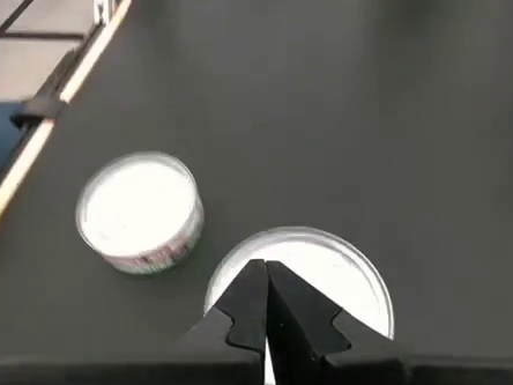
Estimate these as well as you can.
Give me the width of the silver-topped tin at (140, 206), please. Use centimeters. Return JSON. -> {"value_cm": 8.2}
